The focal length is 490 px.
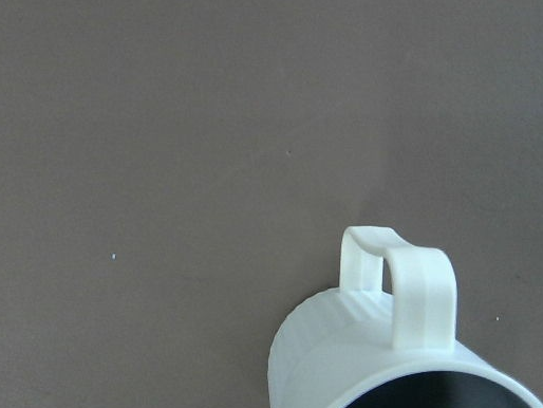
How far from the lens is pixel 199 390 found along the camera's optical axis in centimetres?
22.7

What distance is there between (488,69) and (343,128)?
0.234 ft

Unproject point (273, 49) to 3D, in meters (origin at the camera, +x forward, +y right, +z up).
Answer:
(0.218, 0.001, 0.069)

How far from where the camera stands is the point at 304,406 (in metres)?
0.156

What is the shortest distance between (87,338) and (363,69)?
0.573 feet

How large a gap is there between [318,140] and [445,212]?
2.67 inches

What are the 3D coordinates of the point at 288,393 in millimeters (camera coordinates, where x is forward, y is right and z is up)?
(175, 6, -67)

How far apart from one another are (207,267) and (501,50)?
166mm

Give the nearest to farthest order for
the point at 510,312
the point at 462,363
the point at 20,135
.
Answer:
1. the point at 462,363
2. the point at 20,135
3. the point at 510,312

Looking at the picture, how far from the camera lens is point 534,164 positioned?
23.0 cm

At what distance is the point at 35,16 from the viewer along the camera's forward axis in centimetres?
21.0

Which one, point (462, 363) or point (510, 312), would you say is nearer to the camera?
point (462, 363)

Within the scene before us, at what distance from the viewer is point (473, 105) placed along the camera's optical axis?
0.741 feet

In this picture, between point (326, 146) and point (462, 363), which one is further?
point (326, 146)

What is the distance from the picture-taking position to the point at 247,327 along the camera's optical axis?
22.6 cm

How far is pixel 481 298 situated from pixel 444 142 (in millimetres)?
76

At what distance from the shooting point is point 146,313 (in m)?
0.223

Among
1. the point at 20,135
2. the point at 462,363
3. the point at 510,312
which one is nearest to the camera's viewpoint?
the point at 462,363

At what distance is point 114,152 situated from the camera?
0.217m

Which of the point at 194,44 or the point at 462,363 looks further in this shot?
the point at 194,44

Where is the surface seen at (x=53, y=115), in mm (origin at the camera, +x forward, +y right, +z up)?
(214, -96, 39)

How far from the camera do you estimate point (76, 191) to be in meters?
0.217

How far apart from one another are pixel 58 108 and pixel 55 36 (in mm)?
31
